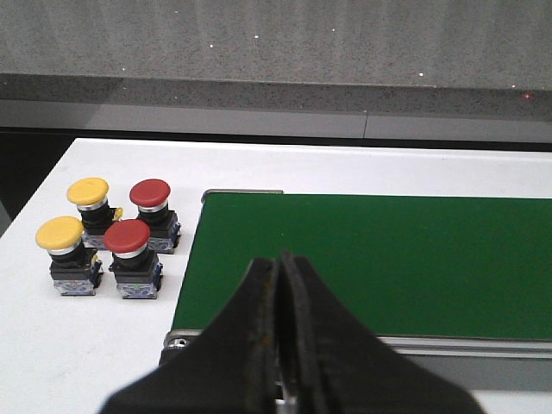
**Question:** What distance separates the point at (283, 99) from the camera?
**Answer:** From the look of it, the point at (283, 99) is 555 mm from the camera.

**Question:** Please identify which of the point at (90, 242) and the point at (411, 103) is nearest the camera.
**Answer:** Of the point at (90, 242) and the point at (411, 103), the lower depth value goes to the point at (90, 242).

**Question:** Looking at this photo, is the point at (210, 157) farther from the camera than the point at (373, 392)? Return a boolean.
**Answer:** true

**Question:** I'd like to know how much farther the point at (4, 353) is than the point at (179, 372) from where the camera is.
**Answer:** Seen from the camera, the point at (4, 353) lies further off than the point at (179, 372) by about 296 mm.

